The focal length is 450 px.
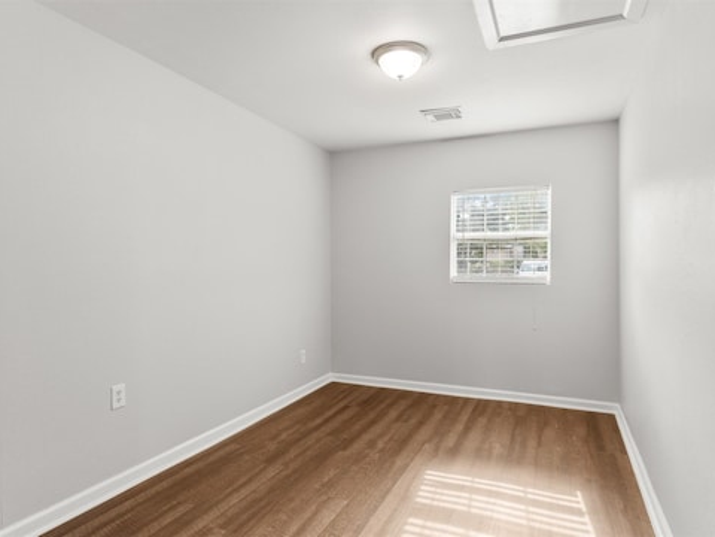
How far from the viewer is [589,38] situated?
7.50 feet

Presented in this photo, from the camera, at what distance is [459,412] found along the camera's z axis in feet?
12.1

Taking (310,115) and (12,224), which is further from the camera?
(310,115)

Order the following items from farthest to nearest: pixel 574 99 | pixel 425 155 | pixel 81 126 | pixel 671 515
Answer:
pixel 425 155 > pixel 574 99 > pixel 81 126 > pixel 671 515

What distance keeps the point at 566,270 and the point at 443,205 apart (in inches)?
49.1

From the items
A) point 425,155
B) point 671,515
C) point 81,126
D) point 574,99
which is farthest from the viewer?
point 425,155

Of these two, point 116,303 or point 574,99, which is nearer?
point 116,303

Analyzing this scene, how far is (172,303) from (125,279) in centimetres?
36

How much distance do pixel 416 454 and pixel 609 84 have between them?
271 cm

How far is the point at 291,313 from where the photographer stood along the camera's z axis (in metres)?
4.03

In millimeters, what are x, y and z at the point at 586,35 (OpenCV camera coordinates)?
(1167, -1189, 2252)

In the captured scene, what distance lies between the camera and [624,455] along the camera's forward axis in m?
2.82

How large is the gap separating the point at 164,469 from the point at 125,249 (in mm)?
1323

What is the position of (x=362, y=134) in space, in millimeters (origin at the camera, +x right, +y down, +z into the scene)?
(49, -1221, 4078)

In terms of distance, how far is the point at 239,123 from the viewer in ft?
10.9

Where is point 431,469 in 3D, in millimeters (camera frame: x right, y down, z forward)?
(446, 1209, 2682)

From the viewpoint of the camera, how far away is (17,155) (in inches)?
77.5

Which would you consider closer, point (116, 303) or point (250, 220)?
point (116, 303)

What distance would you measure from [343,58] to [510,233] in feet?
7.58

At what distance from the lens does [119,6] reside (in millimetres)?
2052

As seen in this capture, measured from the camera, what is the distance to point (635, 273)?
284 centimetres

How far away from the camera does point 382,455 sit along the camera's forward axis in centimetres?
288

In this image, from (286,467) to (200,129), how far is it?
2.23 m
